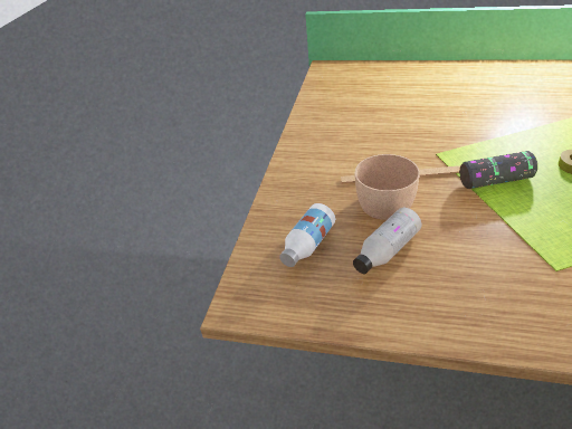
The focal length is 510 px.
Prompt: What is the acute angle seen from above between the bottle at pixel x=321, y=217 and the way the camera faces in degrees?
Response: 35 deg

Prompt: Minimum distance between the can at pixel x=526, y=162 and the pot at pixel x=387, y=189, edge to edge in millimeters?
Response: 99 millimetres

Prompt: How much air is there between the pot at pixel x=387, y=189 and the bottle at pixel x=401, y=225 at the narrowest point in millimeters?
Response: 9 millimetres

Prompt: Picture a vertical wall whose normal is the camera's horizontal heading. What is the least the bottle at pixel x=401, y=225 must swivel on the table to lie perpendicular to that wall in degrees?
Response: 47 deg

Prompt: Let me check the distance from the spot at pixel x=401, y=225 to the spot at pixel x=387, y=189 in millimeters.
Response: 165 millimetres

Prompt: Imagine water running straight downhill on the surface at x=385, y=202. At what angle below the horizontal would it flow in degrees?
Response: 85 deg

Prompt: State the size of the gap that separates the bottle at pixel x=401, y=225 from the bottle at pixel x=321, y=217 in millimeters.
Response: 72 millimetres

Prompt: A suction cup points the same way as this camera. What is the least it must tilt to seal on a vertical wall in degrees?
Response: 40 deg

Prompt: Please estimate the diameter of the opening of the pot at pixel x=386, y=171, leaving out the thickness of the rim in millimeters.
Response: 112 millimetres

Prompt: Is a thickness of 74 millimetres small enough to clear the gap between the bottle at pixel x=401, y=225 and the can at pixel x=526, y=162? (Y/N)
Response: Y

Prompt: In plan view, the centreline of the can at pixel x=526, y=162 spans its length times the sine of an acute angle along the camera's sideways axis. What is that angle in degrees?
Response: 85 deg

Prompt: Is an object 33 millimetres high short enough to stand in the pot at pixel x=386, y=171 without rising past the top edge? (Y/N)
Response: Y

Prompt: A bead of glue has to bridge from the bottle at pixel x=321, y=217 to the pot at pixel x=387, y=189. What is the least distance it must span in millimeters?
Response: 63 millimetres

